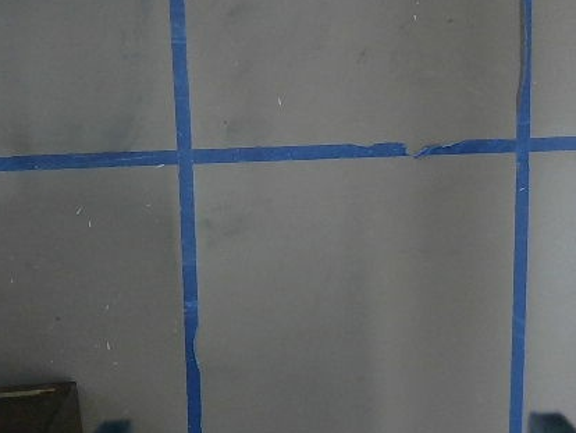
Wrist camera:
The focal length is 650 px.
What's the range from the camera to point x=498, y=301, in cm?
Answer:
47.8
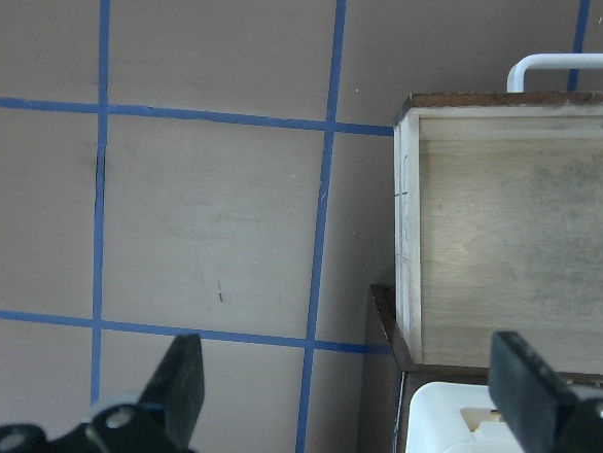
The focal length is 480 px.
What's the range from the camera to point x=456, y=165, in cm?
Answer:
38.8
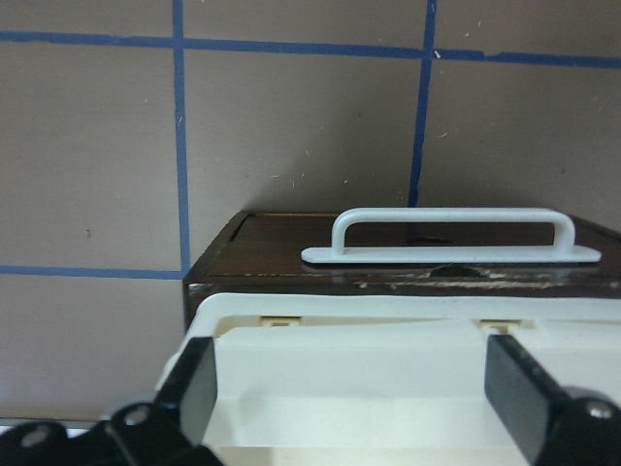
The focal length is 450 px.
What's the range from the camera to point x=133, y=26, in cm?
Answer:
43.2
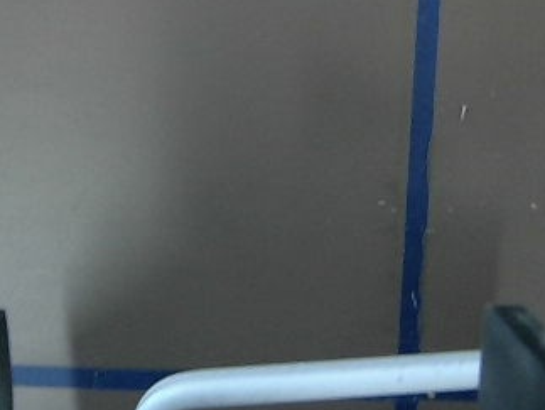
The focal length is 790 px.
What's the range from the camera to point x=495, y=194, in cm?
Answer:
36.4
